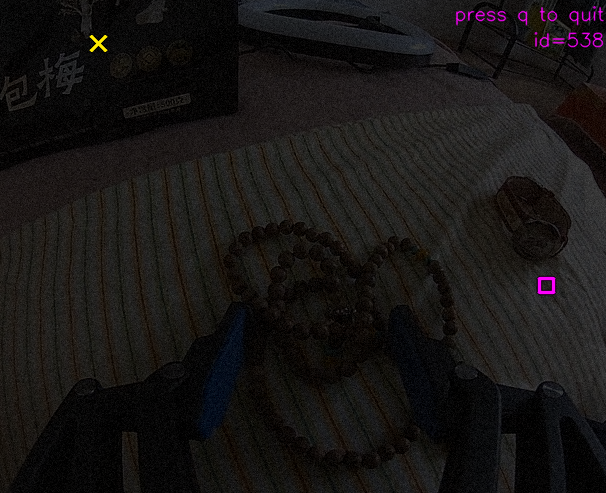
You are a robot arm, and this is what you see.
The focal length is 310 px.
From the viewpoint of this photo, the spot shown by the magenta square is 0.15 meters away.
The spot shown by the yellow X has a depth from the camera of 0.13 meters.
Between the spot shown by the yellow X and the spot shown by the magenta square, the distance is 0.32 meters.
